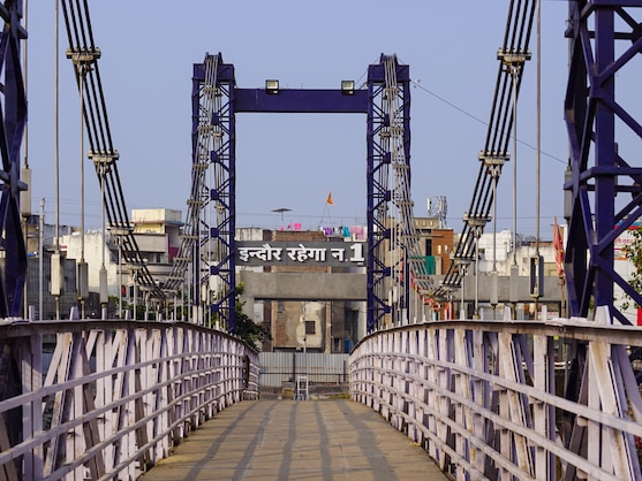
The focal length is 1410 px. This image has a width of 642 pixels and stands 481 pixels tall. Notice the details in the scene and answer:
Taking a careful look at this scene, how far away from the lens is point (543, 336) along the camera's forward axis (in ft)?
28.3

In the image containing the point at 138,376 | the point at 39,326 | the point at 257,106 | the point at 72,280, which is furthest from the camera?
the point at 72,280

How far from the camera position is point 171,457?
49.9ft

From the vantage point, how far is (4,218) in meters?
15.8

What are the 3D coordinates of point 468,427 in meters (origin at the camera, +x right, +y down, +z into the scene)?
(1.25, 1.58, 11.90)

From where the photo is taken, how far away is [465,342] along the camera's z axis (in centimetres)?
1209

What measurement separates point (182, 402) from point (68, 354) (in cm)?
804

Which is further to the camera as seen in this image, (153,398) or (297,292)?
(297,292)

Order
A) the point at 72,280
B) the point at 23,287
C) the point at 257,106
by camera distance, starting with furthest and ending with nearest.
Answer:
the point at 72,280 > the point at 257,106 > the point at 23,287

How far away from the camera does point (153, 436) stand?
14.4 metres

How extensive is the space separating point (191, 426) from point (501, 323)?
33.0 feet

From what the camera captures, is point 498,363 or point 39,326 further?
point 498,363

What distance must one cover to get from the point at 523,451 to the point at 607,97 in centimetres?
659

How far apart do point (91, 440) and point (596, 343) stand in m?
4.77

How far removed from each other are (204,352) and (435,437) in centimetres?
800

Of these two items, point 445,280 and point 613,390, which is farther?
point 445,280

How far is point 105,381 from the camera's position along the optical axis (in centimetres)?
1140

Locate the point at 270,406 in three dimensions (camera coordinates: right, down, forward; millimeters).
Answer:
(-1034, 3396, 28647)

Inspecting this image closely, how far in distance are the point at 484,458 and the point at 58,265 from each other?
27.0ft

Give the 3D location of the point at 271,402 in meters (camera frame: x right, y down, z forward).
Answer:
(-1.13, 3.70, 32.11)

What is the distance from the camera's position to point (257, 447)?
54.0ft

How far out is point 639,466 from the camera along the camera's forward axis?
21.0ft

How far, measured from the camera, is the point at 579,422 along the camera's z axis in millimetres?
7860
